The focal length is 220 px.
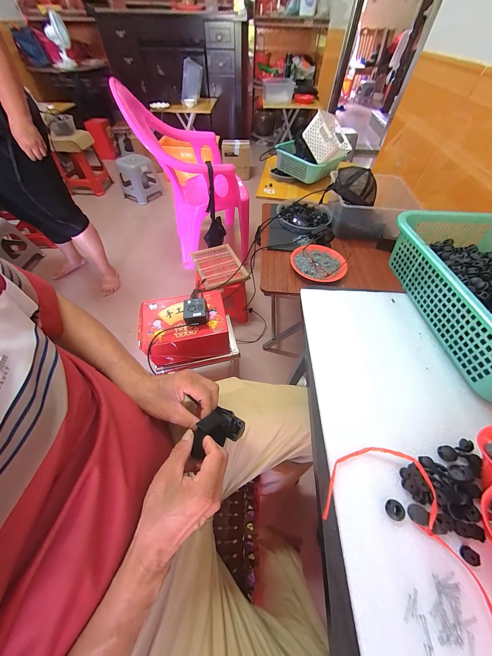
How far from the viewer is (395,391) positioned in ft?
1.07

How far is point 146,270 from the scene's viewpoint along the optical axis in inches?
60.85

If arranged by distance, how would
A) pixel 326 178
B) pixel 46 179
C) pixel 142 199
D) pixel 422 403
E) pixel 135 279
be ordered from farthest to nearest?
pixel 142 199, pixel 135 279, pixel 326 178, pixel 46 179, pixel 422 403

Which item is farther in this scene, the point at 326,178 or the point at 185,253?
the point at 185,253

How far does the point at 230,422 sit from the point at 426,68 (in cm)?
162.7

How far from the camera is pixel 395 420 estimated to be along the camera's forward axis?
30.3 centimetres

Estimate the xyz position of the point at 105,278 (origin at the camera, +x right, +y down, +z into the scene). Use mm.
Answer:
(-890, -314, 1397)

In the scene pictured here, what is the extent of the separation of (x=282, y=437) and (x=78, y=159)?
8.629 feet

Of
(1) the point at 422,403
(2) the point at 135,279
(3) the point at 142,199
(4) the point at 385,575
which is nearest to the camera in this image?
(4) the point at 385,575

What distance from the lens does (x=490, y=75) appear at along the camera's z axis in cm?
63.8

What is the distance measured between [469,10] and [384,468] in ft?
4.83

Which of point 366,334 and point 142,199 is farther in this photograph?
point 142,199

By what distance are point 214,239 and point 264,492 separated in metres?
1.31

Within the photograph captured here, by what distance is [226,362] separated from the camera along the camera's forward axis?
1065mm

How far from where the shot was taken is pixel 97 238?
1.27m

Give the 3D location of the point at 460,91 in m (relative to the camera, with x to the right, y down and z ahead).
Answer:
(0.977, -1.074, 1.001)

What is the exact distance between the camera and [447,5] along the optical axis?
2.526ft

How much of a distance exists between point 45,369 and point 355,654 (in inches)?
14.91

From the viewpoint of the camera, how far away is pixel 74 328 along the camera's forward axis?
1.122 ft

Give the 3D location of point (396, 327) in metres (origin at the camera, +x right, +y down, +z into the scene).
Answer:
(0.264, -0.001, 0.387)

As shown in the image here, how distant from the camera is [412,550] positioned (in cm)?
22.4

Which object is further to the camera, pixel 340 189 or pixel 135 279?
pixel 135 279

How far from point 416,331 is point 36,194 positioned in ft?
4.71
